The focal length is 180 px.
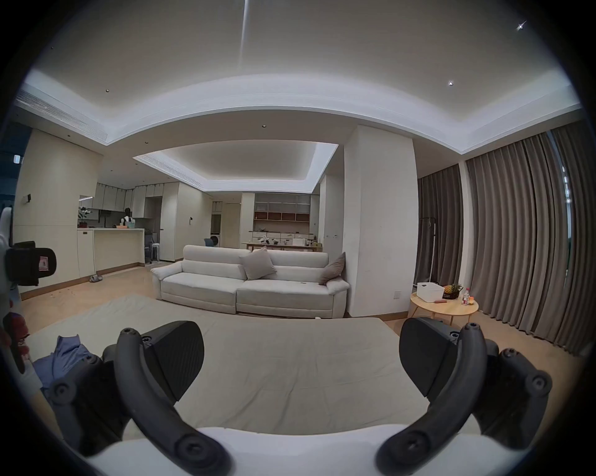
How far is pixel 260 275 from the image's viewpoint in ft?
7.821

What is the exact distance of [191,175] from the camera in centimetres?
449.2

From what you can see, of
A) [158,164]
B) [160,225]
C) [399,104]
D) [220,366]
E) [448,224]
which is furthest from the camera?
[160,225]

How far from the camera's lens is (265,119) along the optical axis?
1774 mm

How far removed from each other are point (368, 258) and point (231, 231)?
5.330m

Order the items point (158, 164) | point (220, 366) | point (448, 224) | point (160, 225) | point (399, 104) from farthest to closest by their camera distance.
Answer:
point (160, 225)
point (158, 164)
point (448, 224)
point (399, 104)
point (220, 366)

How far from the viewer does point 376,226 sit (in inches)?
70.82

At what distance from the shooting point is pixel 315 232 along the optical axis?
5668mm

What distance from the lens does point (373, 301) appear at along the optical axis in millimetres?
1834

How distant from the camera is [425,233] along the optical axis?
3.052m

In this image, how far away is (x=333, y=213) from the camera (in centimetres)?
384.0

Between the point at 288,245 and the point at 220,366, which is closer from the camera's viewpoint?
the point at 220,366

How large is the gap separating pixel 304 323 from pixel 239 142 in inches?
125.15

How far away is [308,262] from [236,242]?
423.0 cm

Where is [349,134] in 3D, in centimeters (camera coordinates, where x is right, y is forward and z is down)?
(69.2, 202.6, -137.8)

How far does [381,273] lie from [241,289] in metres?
1.617

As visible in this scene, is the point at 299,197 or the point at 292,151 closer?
the point at 292,151

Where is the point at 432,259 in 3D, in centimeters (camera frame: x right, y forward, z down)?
(267.6, 283.9, 41.9)

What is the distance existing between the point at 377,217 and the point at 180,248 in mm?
5273

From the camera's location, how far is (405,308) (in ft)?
6.095

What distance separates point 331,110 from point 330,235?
2.649 meters

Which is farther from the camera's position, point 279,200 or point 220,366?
point 279,200

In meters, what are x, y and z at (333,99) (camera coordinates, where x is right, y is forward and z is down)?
(0.413, 1.610, -1.612)
